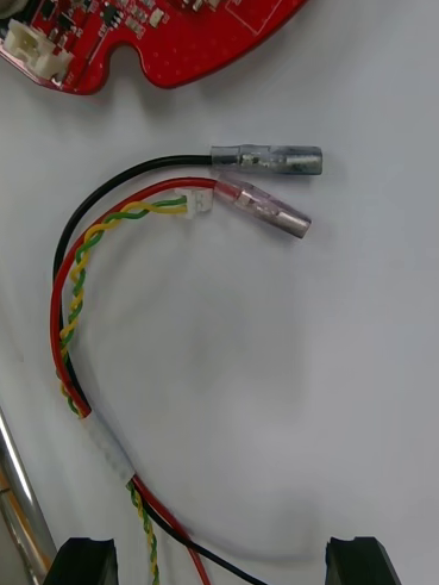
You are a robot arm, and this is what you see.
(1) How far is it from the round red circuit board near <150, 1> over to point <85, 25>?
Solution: about 0.5 inches
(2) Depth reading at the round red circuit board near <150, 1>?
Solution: about 3.3 inches
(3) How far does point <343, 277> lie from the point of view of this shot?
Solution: about 4.3 inches
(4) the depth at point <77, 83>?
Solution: about 3.5 inches
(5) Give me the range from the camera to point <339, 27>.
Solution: about 3.7 inches
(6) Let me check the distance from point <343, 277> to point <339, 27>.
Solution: about 2.0 inches
